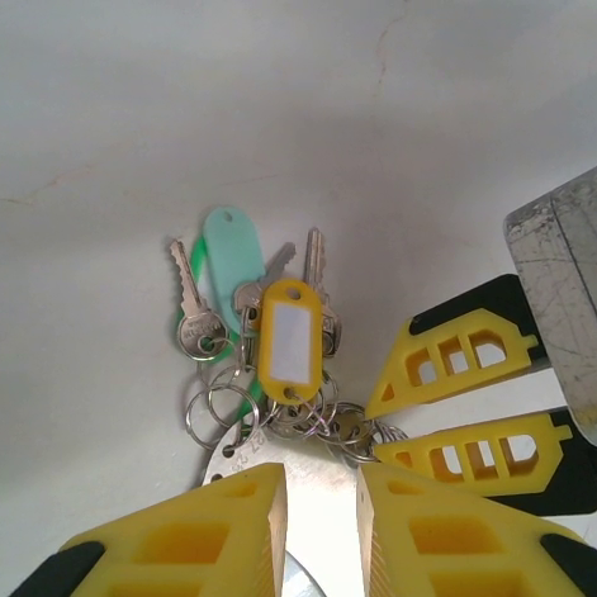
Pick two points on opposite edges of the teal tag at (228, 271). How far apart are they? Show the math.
Physical size ≈ 2.1 cm
Edge pixels: (209, 275), (264, 264)
Apparent size = sqrt((264 - 209)^2 + (275 - 264)^2) = 56 px
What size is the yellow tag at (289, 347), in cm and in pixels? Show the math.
Physical size ≈ 4.5 cm
Edge pixels: (288, 279), (290, 404)
Apparent size = sqrt((290 - 288)^2 + (404 - 279)^2) = 125 px
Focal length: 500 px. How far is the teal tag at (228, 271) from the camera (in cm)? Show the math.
Depth = focal length * physical size / apparent size = 500 * 2.1 / 56 = 18.8 cm
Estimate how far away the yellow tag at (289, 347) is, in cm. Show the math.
Depth = focal length * physical size / apparent size = 500 * 4.5 / 125 = 18.0 cm
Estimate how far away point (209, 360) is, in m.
0.17
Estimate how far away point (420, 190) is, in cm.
24.4
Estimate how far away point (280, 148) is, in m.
0.20
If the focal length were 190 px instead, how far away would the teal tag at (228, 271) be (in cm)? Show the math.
Depth = focal length * physical size / apparent size = 190 * 2.1 / 56 = 7.1 cm
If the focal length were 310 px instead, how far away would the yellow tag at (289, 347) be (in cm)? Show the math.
Depth = focal length * physical size / apparent size = 310 * 4.5 / 125 = 11.2 cm
